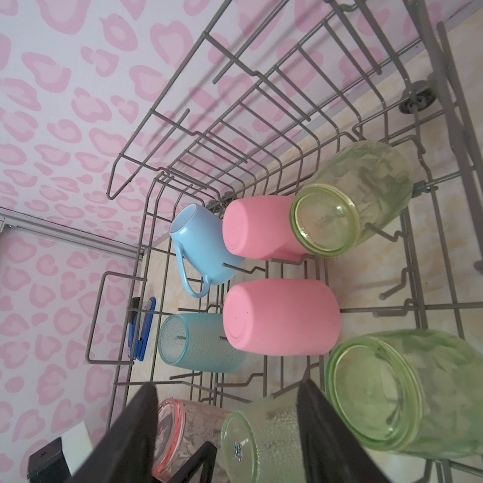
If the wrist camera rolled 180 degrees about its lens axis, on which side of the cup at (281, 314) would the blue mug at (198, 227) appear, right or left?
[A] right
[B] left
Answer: A
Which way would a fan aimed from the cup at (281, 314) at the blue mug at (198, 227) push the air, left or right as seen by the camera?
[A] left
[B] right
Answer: A
